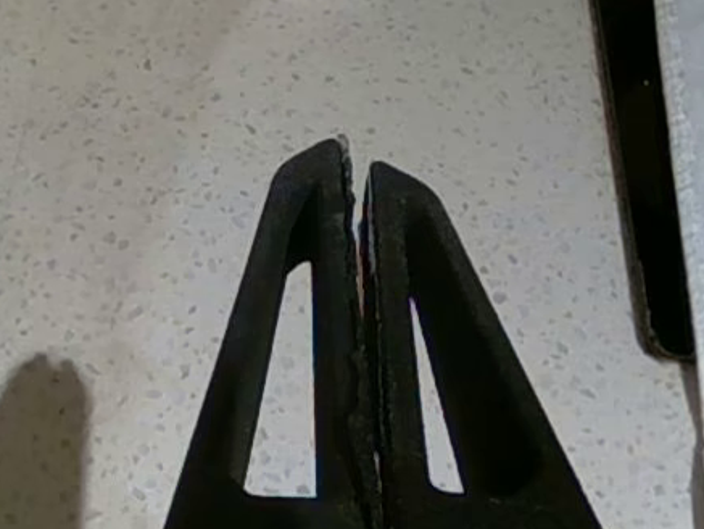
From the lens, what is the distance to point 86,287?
32.7 centimetres

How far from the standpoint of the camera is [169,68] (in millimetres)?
376

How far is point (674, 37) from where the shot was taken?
1.320 ft

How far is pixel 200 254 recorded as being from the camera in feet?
1.109

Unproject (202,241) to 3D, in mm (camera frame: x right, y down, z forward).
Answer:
(-50, -8, 340)

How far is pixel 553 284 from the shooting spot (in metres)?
0.348

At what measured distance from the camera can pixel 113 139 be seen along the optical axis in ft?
1.170

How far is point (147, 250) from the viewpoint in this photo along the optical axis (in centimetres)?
33.6

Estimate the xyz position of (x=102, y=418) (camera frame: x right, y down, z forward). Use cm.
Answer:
(-7.4, 4.5, 30.5)

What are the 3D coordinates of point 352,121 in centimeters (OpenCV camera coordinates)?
(-0.1, -5.1, 37.3)

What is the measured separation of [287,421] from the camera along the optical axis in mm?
308

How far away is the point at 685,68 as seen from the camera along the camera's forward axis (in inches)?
15.66
